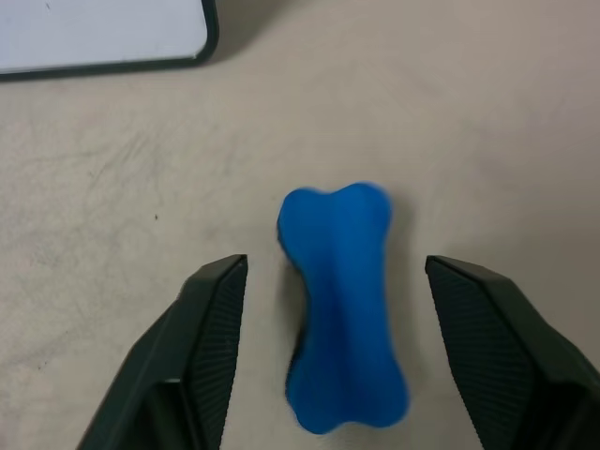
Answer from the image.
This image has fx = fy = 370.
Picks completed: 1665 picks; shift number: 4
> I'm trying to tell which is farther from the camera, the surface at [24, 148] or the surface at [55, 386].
The surface at [24, 148]
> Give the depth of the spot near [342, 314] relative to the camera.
Approx. 10.1 centimetres
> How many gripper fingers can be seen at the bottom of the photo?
There are two gripper fingers.
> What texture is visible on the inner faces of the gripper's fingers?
Fine parallel ridges
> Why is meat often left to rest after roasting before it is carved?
So it keeps its juices
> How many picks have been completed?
1665 picks
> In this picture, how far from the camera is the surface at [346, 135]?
Approx. 14.2 centimetres
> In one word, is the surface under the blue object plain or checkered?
Plain
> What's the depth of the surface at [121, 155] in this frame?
Approx. 14.0 centimetres
